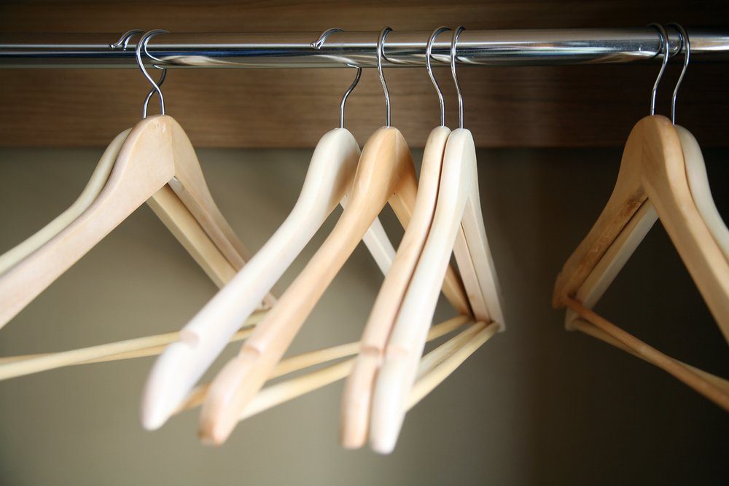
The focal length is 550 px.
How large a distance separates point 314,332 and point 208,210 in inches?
11.5

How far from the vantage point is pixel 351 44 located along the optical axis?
49 cm

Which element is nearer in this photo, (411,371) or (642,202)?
(411,371)

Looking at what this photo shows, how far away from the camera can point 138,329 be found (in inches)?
31.4

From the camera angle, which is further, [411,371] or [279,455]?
[279,455]

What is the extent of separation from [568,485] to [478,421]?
147 mm

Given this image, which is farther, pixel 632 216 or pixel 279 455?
pixel 279 455

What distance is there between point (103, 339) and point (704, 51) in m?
0.81

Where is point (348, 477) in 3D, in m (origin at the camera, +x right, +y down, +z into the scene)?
(-0.02, 0.34, 0.80)

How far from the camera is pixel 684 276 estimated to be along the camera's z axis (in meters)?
0.70

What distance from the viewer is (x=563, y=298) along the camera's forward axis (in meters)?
0.60

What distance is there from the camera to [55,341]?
2.66 feet

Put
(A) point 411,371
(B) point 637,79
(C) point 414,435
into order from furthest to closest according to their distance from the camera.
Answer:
(C) point 414,435
(B) point 637,79
(A) point 411,371

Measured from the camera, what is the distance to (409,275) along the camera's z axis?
1.12 ft

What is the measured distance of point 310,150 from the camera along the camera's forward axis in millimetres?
743

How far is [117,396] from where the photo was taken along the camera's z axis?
814 mm

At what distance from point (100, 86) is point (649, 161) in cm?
66

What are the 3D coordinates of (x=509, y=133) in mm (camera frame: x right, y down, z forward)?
(178, -134, 673)

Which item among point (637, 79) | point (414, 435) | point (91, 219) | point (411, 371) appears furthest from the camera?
point (414, 435)

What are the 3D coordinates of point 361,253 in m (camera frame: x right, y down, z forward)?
(0.00, 0.01, 0.75)

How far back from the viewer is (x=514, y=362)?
0.75 m

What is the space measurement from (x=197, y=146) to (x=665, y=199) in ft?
1.83

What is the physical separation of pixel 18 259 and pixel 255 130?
37cm
